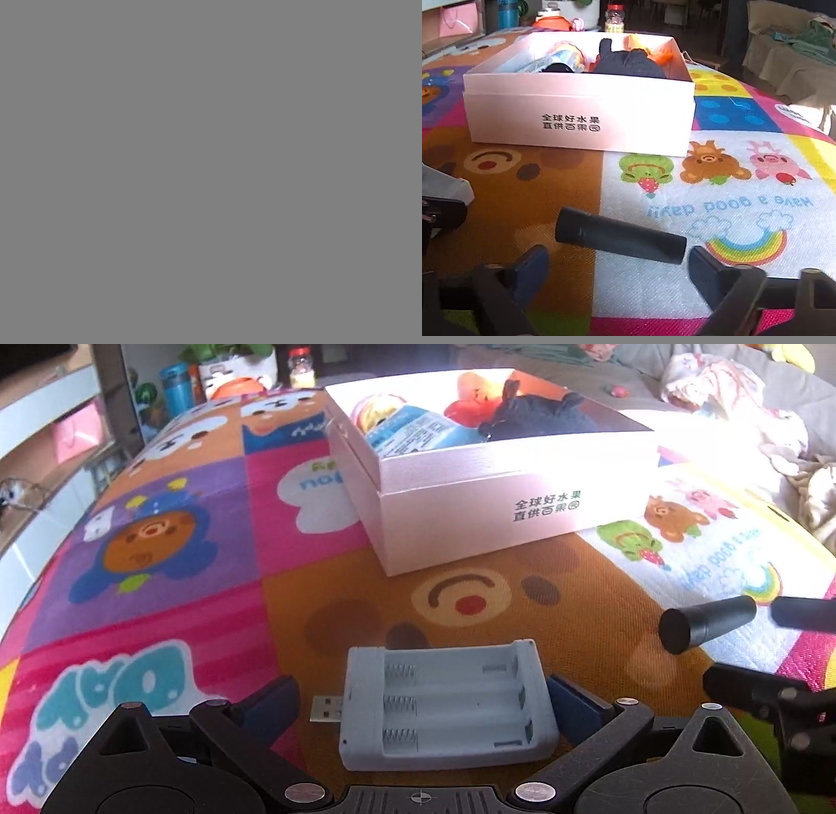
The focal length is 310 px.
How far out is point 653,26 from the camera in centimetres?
384.7

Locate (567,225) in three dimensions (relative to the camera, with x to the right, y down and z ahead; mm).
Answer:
(-34, 32, 171)

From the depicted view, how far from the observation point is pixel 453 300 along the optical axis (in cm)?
7.2

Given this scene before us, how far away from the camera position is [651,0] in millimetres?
3558

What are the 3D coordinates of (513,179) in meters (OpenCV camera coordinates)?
(-0.089, 0.008, 0.230)

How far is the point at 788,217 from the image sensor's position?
19.9 cm

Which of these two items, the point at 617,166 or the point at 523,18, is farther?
the point at 523,18

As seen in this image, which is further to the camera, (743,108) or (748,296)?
(743,108)

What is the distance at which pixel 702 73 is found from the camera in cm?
45.9

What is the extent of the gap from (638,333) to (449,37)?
8.819 feet

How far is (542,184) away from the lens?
0.743ft

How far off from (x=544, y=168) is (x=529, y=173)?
1.3cm

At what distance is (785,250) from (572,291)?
0.429 feet

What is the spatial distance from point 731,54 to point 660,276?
218.7 centimetres

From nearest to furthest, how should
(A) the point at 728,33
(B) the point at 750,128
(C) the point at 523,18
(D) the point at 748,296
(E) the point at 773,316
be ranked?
(D) the point at 748,296, (E) the point at 773,316, (B) the point at 750,128, (A) the point at 728,33, (C) the point at 523,18

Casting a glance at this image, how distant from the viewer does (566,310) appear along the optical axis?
14.5cm

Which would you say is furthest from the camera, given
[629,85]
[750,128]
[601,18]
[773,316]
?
[601,18]

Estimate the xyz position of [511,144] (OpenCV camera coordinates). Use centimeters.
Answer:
(-10.6, -2.2, 27.0)

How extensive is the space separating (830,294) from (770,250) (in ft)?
0.367

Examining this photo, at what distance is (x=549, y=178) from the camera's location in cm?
23.3

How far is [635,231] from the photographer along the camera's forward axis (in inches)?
6.69

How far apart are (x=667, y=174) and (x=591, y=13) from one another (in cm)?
117.7
